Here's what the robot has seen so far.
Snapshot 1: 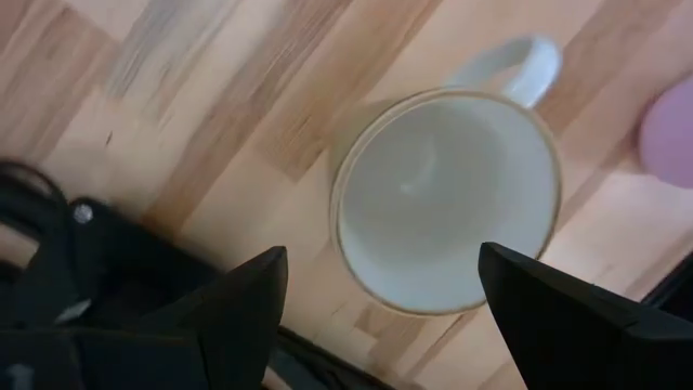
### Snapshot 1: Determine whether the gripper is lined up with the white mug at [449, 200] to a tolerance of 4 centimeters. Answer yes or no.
no

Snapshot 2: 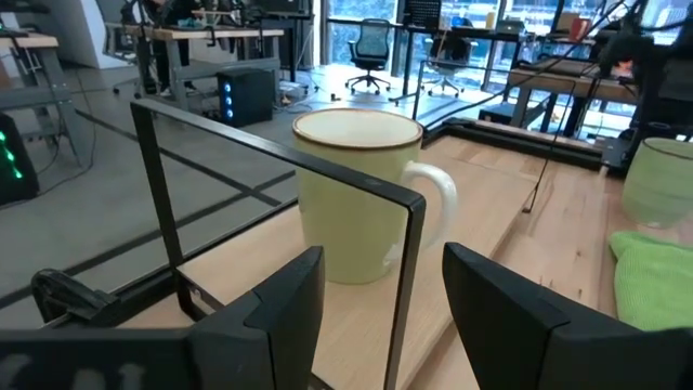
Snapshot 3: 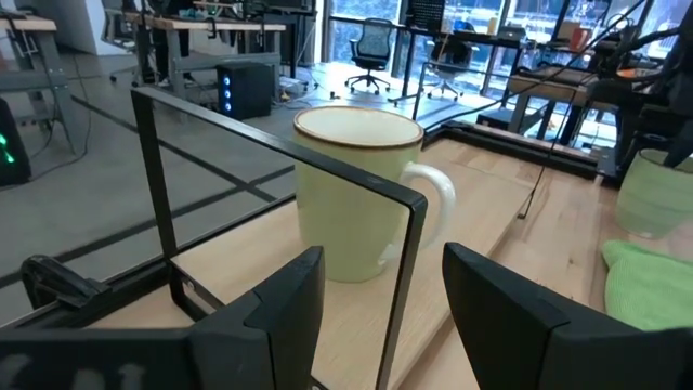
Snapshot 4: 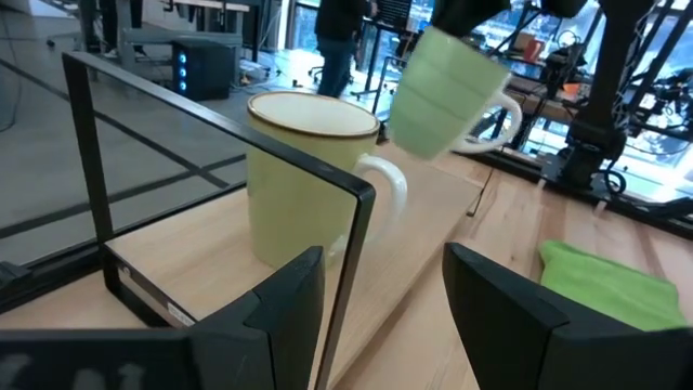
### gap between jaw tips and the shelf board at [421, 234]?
26.4 centimeters

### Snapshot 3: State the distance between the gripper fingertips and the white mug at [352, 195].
13.2 centimeters

